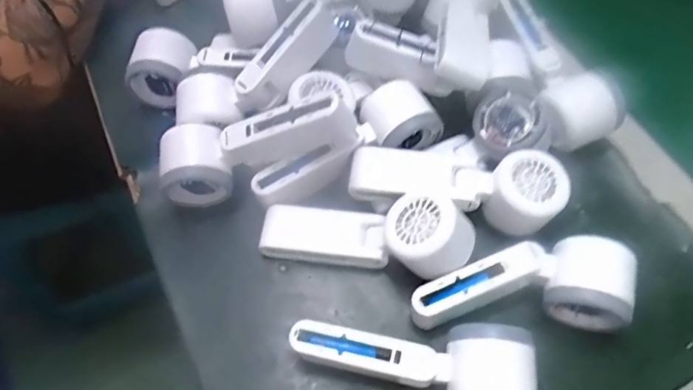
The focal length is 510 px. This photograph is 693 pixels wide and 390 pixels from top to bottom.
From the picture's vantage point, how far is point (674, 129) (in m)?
0.796

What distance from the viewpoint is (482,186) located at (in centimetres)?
40.7

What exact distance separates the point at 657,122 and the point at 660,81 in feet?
0.208

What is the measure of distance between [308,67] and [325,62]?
19 mm

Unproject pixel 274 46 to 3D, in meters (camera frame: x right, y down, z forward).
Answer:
(-0.058, -0.120, 0.407)

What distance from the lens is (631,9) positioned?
0.781m

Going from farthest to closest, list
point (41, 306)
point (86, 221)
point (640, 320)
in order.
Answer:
1. point (41, 306)
2. point (86, 221)
3. point (640, 320)

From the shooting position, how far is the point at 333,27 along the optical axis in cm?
42.7

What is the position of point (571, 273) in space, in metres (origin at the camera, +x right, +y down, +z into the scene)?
(0.162, 0.057, 0.365)

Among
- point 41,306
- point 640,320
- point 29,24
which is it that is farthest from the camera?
point 41,306

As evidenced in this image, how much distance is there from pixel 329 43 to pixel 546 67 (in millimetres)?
188

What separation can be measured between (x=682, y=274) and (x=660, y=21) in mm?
548

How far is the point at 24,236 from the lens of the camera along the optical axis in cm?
72.9

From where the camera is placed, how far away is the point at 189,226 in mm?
417

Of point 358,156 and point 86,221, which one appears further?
point 86,221

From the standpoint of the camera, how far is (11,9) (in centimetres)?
42.0

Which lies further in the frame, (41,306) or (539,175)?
(41,306)

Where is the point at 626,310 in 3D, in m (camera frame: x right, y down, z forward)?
(0.193, 0.080, 0.350)

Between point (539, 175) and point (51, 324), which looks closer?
point (539, 175)

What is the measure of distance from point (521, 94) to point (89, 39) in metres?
0.403

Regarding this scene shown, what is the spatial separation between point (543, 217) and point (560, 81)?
0.129 meters

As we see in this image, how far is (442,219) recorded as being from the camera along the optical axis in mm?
354

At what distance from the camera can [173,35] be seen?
0.455 metres
